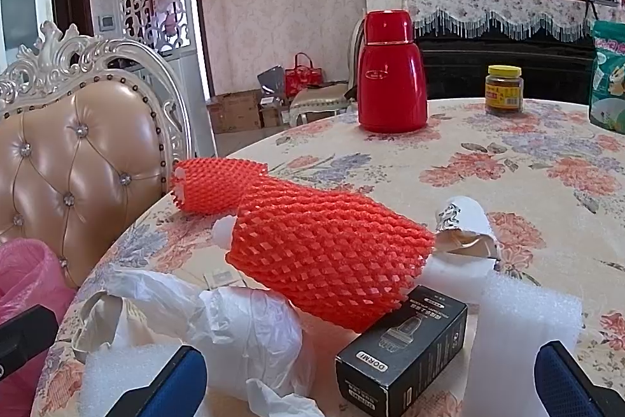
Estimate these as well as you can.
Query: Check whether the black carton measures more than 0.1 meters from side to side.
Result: nope
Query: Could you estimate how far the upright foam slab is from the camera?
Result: 0.173 meters
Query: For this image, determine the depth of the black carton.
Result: 0.207 meters
